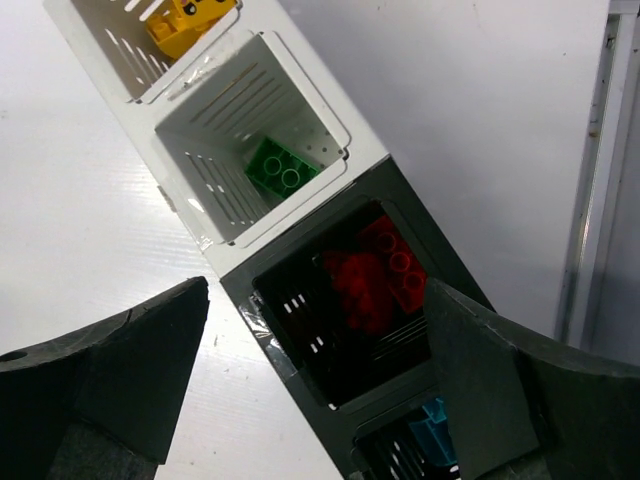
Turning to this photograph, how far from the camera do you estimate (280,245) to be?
0.19 m

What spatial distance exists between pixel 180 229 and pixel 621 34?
1.234 feet

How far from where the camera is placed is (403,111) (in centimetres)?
30.1

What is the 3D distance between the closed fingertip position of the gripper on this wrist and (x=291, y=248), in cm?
4.7

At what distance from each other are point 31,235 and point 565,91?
19.33 inches

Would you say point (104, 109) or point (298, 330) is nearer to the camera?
point (298, 330)

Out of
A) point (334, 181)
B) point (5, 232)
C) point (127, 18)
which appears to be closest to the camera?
point (334, 181)

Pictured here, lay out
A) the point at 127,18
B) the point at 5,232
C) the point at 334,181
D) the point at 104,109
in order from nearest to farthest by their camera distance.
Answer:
the point at 334,181, the point at 127,18, the point at 104,109, the point at 5,232

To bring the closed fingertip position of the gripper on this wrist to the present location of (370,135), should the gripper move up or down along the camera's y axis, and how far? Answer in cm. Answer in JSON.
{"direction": "up", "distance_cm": 6.6}

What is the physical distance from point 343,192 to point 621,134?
0.783 ft

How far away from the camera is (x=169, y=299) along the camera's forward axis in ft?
0.38

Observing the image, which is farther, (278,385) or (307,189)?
(278,385)

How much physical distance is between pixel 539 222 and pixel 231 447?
322 mm

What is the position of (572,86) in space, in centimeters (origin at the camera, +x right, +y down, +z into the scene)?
(17.3, -10.7, 27.5)

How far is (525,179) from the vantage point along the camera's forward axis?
0.936 ft

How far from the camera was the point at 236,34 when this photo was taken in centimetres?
19.1

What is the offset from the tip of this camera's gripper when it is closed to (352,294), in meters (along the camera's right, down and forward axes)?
(0.022, 0.019, 0.113)

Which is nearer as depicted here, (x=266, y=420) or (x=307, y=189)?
(x=307, y=189)

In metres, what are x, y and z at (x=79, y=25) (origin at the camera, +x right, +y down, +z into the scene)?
(-0.136, -0.117, 0.213)

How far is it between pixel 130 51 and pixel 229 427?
0.31 m

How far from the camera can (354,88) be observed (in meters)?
0.31

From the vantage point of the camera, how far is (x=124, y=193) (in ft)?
1.19

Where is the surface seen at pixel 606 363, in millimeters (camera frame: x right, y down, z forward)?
(51, 23, 72)

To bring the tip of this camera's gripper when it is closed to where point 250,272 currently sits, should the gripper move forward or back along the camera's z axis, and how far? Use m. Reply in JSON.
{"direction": "forward", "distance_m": 0.048}

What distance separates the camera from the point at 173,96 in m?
0.20

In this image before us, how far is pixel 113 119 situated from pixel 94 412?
350mm

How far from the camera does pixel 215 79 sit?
20.1cm
